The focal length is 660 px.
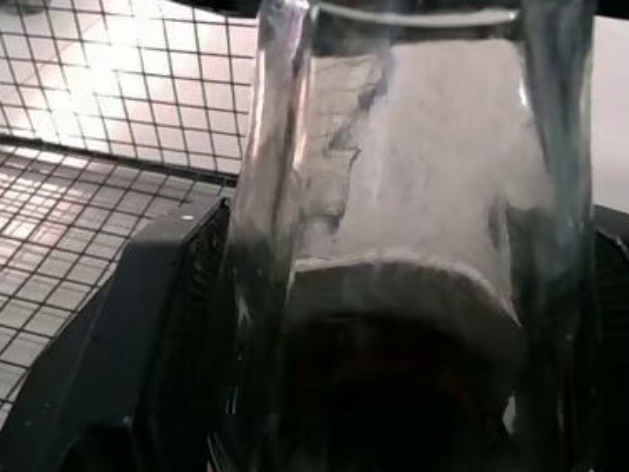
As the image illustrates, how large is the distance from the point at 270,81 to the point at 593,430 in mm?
51

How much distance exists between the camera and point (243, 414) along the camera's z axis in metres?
0.07

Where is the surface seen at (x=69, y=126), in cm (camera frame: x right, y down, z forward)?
(-13.3, -6.0, 35.5)

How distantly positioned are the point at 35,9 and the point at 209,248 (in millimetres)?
467

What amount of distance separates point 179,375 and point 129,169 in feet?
0.90

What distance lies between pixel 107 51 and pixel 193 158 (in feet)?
0.44

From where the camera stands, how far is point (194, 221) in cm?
8.0

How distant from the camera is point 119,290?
0.07 meters

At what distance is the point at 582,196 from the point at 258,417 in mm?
40

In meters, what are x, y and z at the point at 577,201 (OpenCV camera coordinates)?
(0.026, -0.003, 0.065)

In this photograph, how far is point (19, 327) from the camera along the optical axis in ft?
0.82

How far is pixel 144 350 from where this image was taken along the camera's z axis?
65mm

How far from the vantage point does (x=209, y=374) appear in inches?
2.89

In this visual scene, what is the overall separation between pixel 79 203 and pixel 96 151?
4.4 cm

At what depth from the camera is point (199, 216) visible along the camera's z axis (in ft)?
0.26

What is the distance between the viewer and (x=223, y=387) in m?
0.07

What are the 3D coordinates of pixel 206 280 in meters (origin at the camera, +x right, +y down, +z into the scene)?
(-0.012, 0.005, 0.076)

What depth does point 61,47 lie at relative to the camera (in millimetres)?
417
